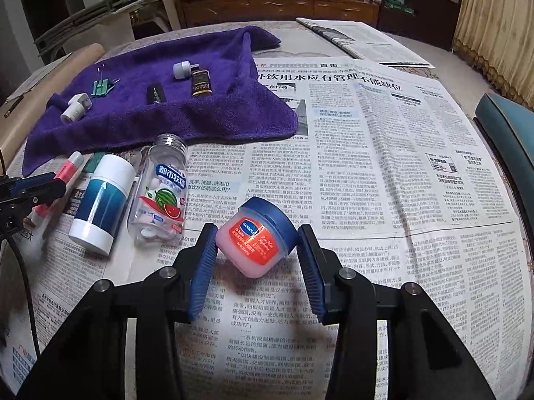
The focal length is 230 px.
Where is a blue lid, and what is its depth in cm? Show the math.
Pixel: (274, 218)
Edge pixels: (250, 198), (297, 244)
Apparent size = √((297 - 250)² + (244 - 198)²) = 66 px
True size ≈ 3.4 cm
Distance from the camera = focal length · true size / apparent size = 230 · 3.4 / 66 = 11.8 cm
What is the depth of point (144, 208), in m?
0.125
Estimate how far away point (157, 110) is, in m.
0.187
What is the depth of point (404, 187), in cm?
15.9
